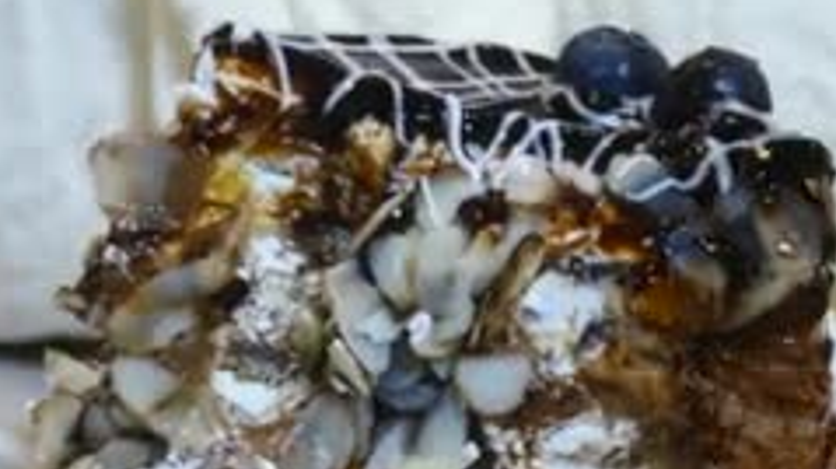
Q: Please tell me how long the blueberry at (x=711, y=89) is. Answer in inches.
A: 0.7
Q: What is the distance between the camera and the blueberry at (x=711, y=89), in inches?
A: 26.8
